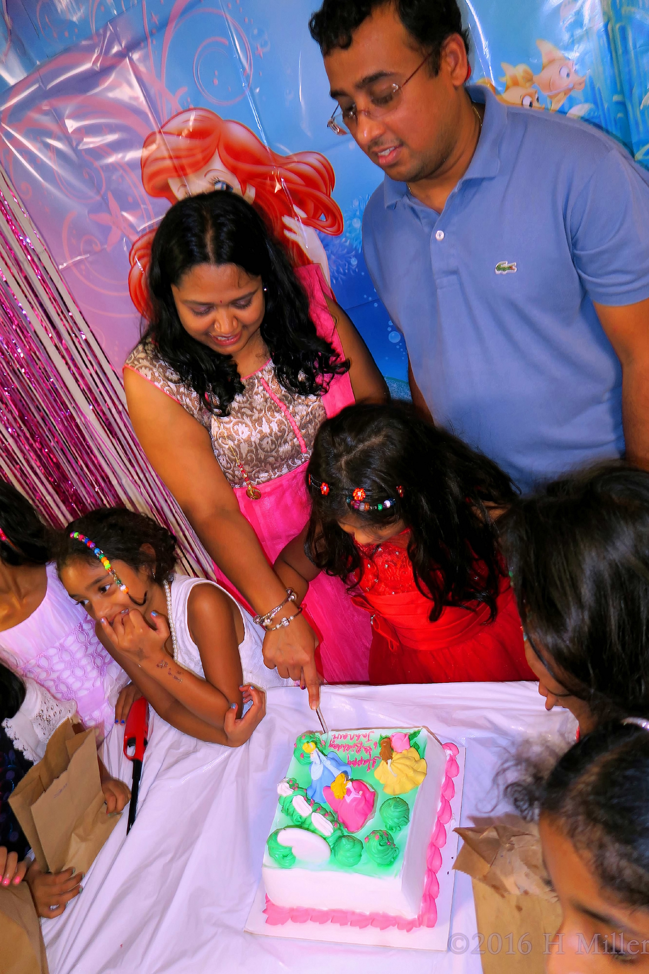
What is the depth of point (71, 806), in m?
1.242
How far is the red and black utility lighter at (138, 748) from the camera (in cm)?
150.3
